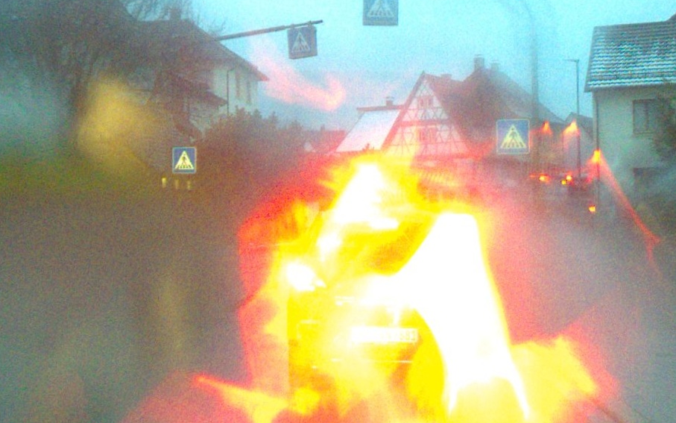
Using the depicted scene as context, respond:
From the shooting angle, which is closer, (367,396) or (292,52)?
(367,396)

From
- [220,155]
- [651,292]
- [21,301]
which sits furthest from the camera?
[220,155]

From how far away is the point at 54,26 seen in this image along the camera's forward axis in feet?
94.2

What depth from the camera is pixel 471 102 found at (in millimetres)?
27393

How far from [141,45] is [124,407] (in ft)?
62.7

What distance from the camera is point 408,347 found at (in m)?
9.35

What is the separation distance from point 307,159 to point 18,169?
38.8 ft

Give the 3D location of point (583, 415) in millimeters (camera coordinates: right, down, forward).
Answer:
(1811, 1431, 8921)

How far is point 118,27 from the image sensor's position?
27.2 metres

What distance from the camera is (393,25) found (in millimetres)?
27481

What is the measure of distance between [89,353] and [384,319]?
4.02 metres

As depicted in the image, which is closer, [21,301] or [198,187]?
[21,301]

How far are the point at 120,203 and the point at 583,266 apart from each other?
21947mm

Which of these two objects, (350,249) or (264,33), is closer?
(350,249)

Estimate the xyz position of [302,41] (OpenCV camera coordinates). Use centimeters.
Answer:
(-103, -466, 3455)

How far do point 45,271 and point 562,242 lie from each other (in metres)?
16.1

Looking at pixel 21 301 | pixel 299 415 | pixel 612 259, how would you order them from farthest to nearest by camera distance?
pixel 612 259 → pixel 21 301 → pixel 299 415

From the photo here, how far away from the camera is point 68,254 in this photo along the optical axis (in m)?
19.4

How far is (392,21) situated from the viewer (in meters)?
27.4

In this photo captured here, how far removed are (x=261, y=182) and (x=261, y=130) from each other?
6.89 ft

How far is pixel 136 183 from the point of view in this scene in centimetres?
4051

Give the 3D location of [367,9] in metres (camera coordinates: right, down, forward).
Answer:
(0.67, -4.40, 27.47)

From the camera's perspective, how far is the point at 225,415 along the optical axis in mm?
8713
